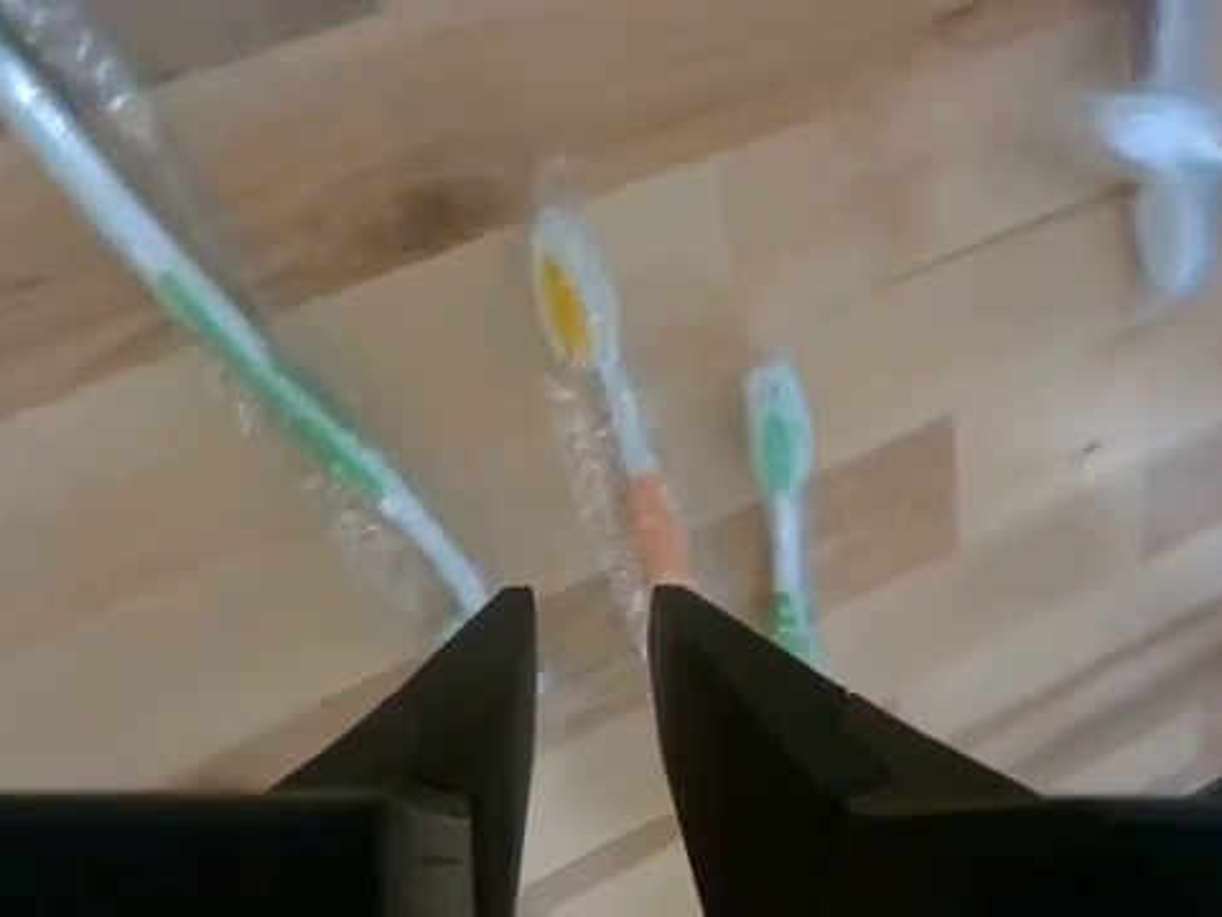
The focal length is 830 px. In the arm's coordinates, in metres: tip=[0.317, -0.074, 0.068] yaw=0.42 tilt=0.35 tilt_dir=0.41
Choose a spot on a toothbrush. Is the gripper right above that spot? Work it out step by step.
Toothbrush: at (215, 332)
Where the gripper would land: (452, 435)
Offset right in the image: about -0.045 m
Offset up in the image: about 0.026 m
Image right, in the arm's axes = (cos(yaw), sin(yaw)) = (cos(0.42), sin(0.42)) = (0.913, 0.408)
Image up, in the arm's axes = (-sin(yaw), cos(yaw)) = (-0.408, 0.913)
Move = offset right * image right + offset up * image up = -0.045 * (0.913, 0.408) + 0.026 * (-0.408, 0.913) = (-0.052, 0.005) m
Target = tip + move = (0.317, -0.074) + (-0.052, 0.005) = (0.265, -0.069) m
Length of the move = sqrt((-0.052)^2 + 0.005^2) = 0.052 m
Lined up (within 0.02 m)? 0.052 >= 0.02, so no
